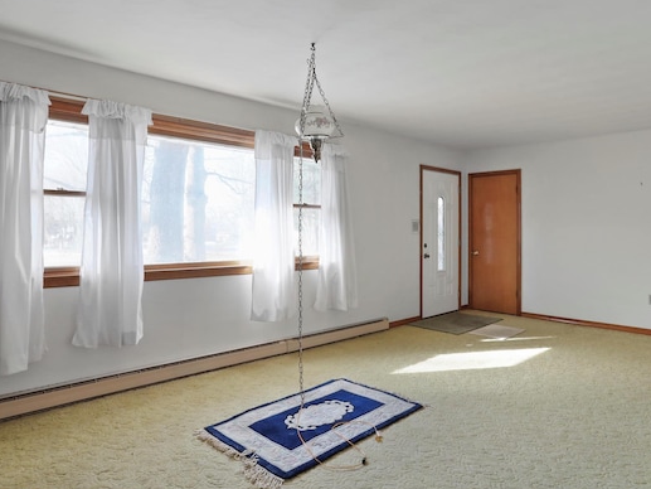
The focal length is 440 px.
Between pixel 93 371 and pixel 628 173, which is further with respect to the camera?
pixel 628 173

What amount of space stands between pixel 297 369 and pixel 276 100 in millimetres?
2686

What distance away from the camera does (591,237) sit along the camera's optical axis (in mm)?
5838

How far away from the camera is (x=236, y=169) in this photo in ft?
14.8

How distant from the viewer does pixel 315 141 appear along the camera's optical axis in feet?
9.85

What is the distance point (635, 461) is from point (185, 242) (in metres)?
3.75

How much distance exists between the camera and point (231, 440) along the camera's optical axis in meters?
2.89

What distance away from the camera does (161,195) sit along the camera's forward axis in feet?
13.4

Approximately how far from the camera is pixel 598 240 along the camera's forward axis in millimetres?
5765

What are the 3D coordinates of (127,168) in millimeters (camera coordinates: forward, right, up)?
(3667, -1589, 622)

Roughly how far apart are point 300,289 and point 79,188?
224 cm

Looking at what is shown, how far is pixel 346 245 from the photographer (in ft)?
17.1

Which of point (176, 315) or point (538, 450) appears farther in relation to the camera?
point (176, 315)

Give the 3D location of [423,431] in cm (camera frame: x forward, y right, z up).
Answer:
(296, 66, -123)

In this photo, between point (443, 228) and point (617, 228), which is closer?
point (617, 228)

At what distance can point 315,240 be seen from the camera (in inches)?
203

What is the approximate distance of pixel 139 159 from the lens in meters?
3.78

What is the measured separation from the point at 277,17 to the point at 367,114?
7.86 feet

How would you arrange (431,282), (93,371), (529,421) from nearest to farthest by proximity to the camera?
(529,421), (93,371), (431,282)

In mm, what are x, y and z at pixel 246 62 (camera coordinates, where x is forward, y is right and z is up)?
(3460, -619, 1433)

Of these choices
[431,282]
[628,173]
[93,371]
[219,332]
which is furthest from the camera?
[431,282]

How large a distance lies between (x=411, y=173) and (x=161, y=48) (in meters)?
3.85

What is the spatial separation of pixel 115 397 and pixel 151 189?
173 cm
